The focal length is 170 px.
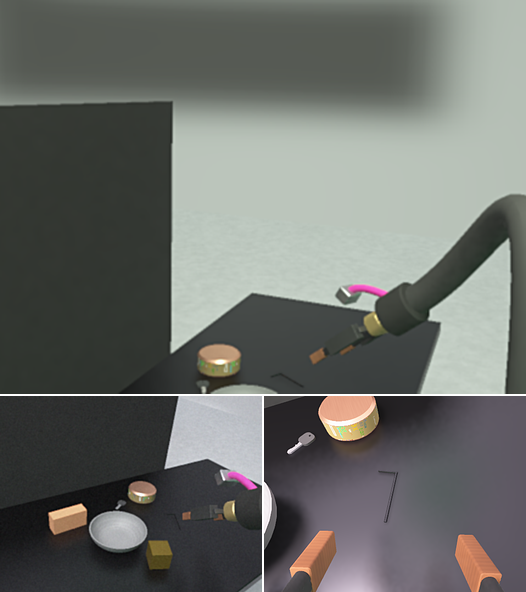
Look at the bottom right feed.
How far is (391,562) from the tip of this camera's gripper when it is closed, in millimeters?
73

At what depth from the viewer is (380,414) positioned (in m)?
0.283

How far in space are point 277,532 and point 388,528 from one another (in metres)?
0.130

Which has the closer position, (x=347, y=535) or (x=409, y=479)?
(x=347, y=535)

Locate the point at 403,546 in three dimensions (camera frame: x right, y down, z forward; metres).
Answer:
(0.009, 0.054, 0.178)

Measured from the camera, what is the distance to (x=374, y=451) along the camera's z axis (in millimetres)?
245

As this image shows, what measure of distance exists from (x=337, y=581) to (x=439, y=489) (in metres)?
0.148

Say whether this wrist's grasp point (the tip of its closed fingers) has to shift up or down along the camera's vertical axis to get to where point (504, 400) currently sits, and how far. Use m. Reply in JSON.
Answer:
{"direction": "up", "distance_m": 0.180}

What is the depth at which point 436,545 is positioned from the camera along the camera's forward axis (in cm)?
17.5

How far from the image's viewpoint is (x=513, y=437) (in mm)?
233

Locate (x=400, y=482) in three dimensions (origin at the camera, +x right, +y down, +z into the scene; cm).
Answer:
(0.7, -1.4, 21.6)

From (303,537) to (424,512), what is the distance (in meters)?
0.140

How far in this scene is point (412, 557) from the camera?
17.2 centimetres

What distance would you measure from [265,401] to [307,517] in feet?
1.797

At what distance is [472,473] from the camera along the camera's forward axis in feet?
0.694

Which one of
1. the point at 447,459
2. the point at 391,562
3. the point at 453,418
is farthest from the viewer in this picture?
the point at 453,418

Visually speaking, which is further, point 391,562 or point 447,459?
point 447,459

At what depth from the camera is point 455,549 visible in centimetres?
17.2

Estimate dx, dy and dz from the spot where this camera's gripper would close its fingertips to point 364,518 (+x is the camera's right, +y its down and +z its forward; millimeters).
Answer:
(-36, -3, 88)

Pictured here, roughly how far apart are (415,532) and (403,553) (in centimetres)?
2.5

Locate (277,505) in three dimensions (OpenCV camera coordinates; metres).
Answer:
(-0.150, 0.014, 0.218)

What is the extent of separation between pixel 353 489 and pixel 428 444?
0.394 feet

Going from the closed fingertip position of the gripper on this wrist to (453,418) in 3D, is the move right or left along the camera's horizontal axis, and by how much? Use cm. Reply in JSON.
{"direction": "right", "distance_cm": 8.8}

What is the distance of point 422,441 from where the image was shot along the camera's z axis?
245 millimetres

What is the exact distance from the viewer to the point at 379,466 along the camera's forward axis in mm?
231

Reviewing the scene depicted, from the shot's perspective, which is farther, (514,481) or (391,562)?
(514,481)

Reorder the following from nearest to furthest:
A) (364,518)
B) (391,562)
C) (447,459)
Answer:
1. (391,562)
2. (364,518)
3. (447,459)
